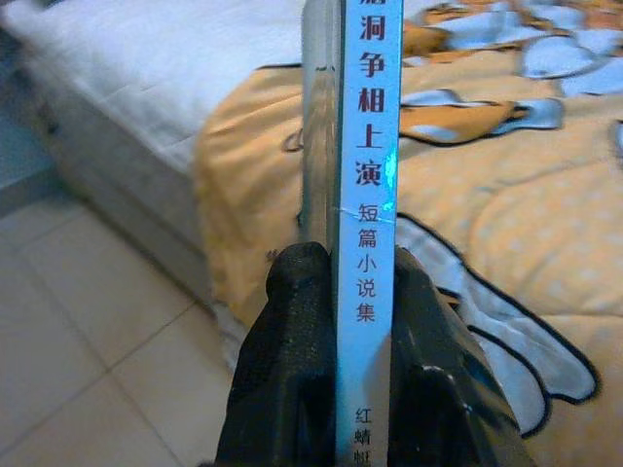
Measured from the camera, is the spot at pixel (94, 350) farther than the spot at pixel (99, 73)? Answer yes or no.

yes

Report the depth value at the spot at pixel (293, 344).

around 0.061 meters

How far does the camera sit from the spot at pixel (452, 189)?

around 0.380 meters

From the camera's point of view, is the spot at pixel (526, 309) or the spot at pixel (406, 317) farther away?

the spot at pixel (526, 309)

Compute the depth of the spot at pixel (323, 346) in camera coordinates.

around 0.061 meters

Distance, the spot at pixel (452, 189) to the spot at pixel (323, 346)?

around 0.350 meters

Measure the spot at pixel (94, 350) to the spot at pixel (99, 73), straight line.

around 0.593 meters

